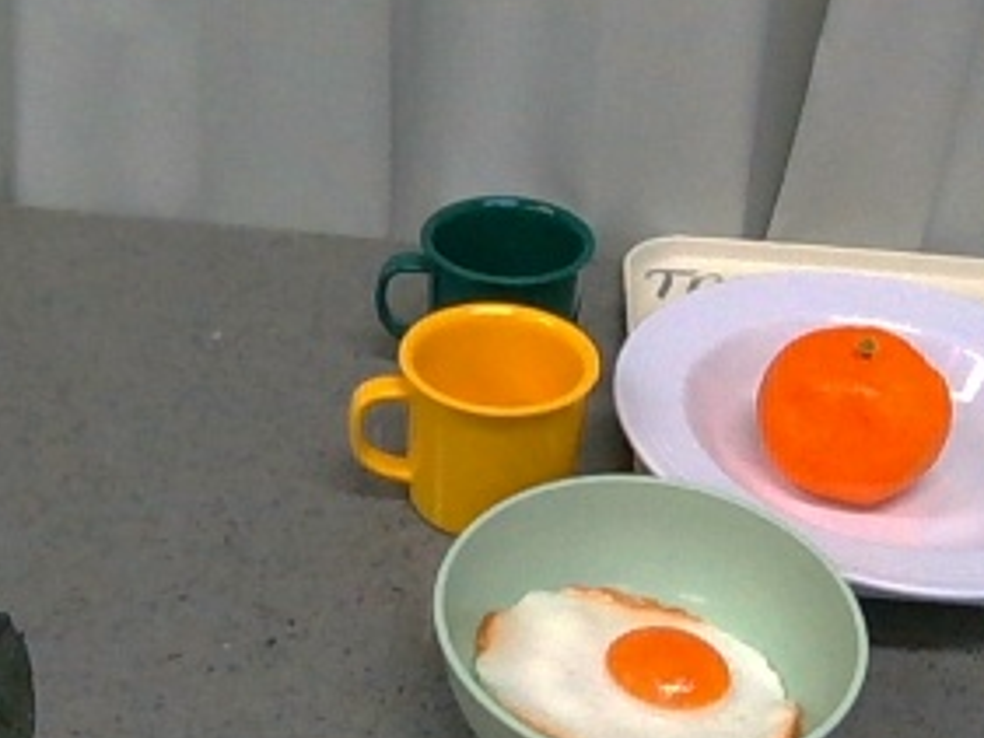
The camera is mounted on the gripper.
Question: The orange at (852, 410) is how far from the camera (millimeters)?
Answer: 550 millimeters

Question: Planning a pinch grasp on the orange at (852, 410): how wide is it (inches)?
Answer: 3.0 inches

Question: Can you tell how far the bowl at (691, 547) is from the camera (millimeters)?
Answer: 491 millimeters

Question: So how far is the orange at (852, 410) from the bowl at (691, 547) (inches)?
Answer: 4.1 inches

